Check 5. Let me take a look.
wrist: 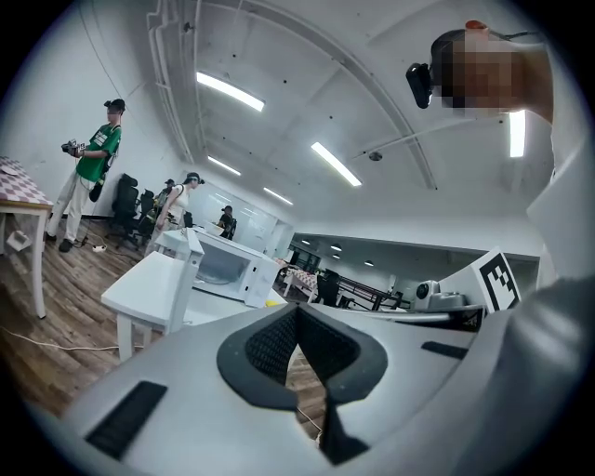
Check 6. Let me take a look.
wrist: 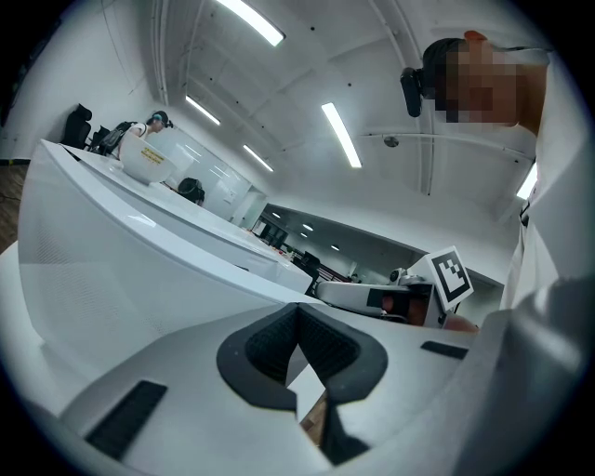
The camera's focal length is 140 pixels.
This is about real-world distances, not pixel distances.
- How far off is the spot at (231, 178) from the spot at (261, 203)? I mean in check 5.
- 1.61 meters
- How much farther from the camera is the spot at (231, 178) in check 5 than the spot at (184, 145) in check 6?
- 1.91 meters
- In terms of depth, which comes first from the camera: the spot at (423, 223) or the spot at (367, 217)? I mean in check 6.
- the spot at (423, 223)
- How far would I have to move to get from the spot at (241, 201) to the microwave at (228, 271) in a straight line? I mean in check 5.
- 5.30 meters
